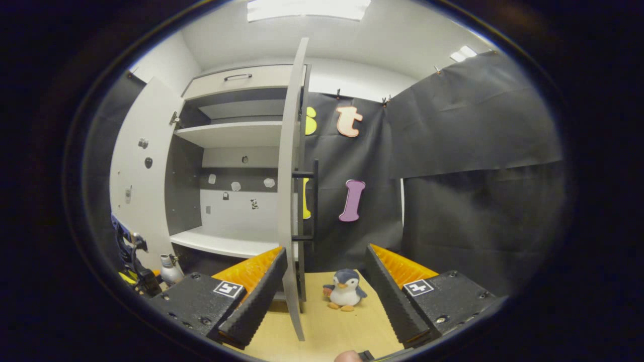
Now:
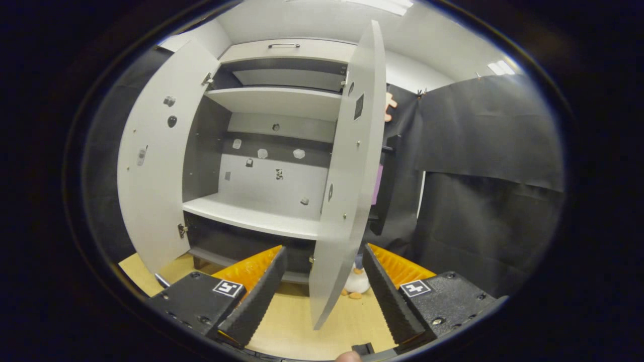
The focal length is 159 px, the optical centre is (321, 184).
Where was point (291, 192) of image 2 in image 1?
[267, 220]
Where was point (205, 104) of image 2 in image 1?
[176, 143]
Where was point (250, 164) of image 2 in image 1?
[227, 197]
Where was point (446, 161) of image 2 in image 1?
[419, 164]
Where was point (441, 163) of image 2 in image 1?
[414, 167]
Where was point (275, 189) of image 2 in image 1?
[252, 219]
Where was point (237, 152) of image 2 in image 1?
[213, 187]
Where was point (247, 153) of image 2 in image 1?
[222, 187]
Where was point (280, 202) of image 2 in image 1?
[259, 229]
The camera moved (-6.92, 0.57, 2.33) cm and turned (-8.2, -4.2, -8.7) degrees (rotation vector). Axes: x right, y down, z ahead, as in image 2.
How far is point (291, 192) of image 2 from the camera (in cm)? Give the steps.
Same point in image 1: (267, 220)
Lens distortion: too large to triangulate
Depth by eye ≈ 60.6 cm
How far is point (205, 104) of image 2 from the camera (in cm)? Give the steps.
Same point in image 1: (176, 143)
Lens distortion: too large to triangulate
Depth by eye ≈ 34.9 cm
